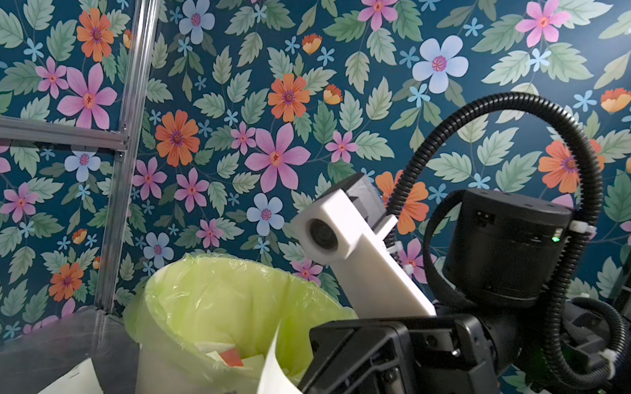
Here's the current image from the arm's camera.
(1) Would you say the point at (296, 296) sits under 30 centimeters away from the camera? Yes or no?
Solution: No
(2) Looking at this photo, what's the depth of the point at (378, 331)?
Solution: About 16.2 centimeters
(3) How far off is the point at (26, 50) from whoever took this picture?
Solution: About 51.1 centimeters
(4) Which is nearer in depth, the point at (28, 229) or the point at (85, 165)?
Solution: The point at (28, 229)
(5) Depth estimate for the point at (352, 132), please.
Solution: About 66.8 centimeters
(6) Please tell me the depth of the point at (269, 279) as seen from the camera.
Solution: About 50.1 centimeters
